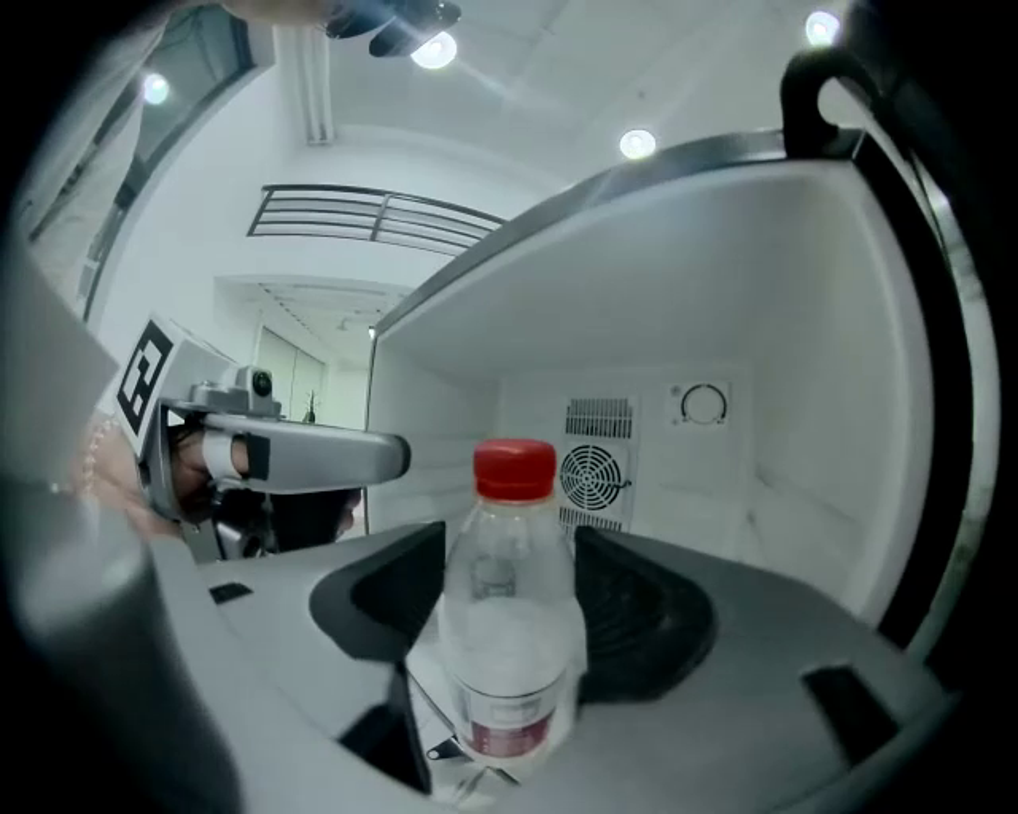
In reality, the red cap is 1.1 in wide.
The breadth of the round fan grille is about 3.2 in.
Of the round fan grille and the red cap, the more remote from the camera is the round fan grille.
